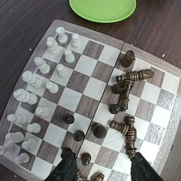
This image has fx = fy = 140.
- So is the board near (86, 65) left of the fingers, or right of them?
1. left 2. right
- 1.
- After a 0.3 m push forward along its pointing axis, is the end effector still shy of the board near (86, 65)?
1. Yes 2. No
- 2.
